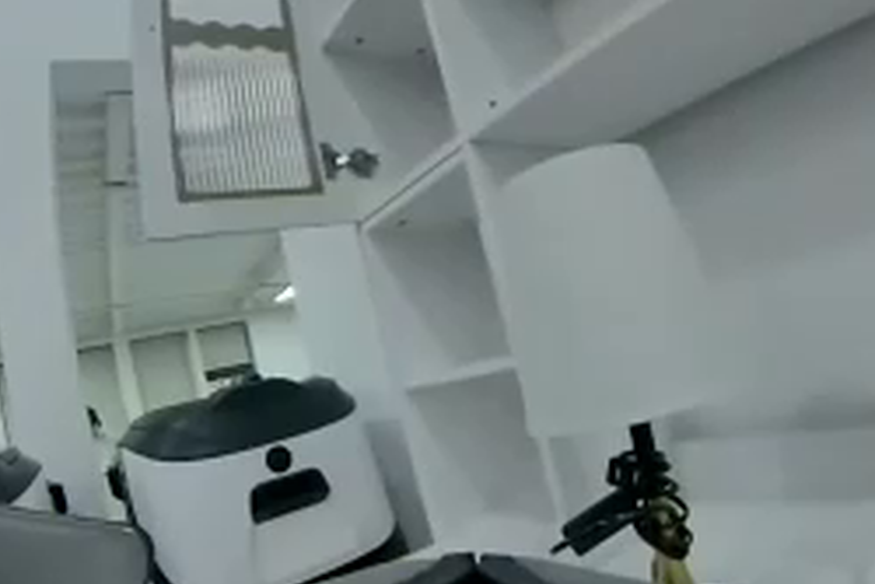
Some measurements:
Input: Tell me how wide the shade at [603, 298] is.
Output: 12.5 centimeters
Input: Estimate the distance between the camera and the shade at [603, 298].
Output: 30.6 centimeters
